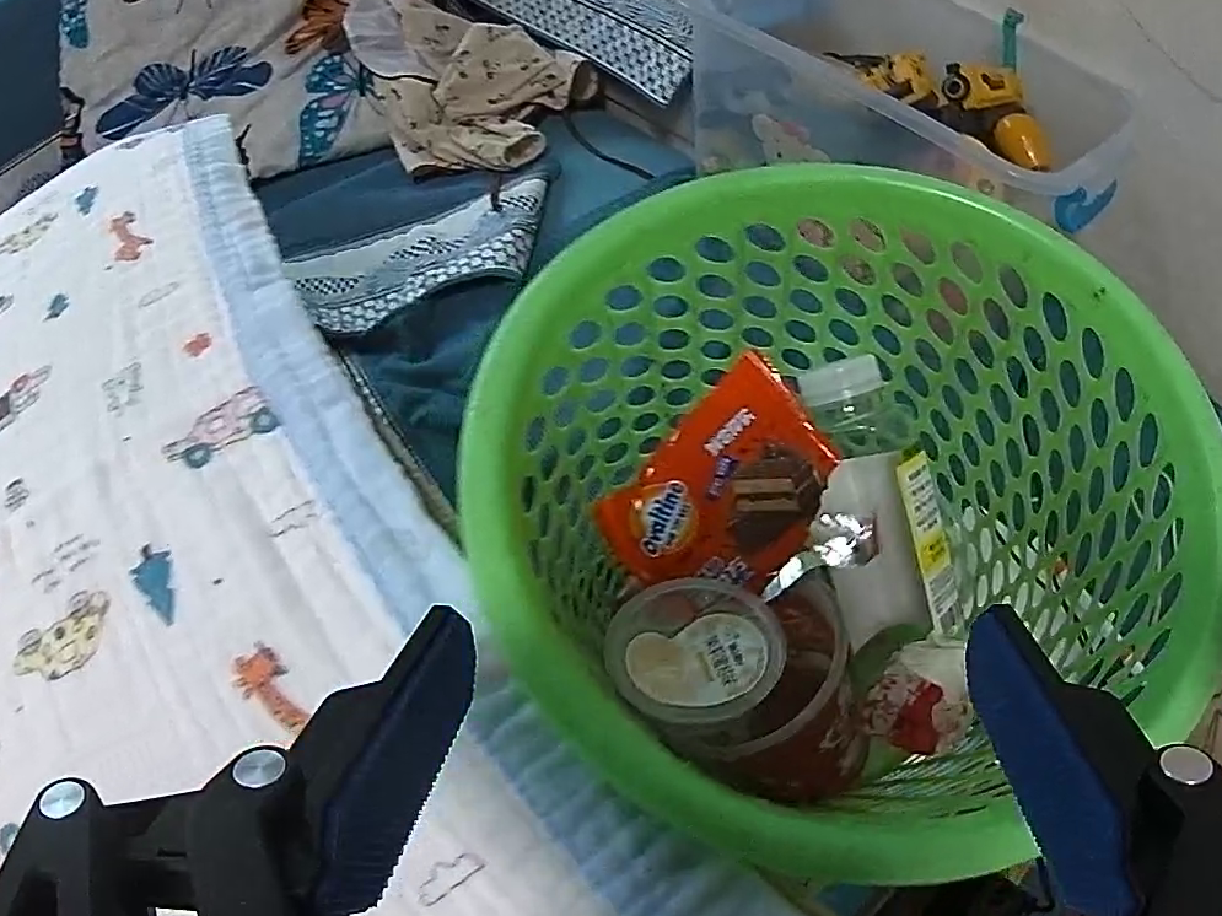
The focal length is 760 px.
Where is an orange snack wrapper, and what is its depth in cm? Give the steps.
Pixel: (704, 477)
Endpoints: (665, 440), (786, 560)
Size in pixels = sqrt((786 - 665)^2 + (560 - 440)^2) = 170 px
Real size ≈ 7.4 cm
Depth = focal length * real size / size in pixels = 760 * 7.4 / 170 = 33.1 cm
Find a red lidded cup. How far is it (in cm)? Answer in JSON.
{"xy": [743, 687], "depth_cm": 26.9}
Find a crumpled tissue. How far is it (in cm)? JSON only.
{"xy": [913, 687], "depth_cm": 31.6}
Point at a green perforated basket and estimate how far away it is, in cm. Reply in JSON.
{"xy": [1123, 367], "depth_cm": 28.1}
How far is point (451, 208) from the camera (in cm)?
80.2
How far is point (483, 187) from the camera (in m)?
0.82
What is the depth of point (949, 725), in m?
0.31
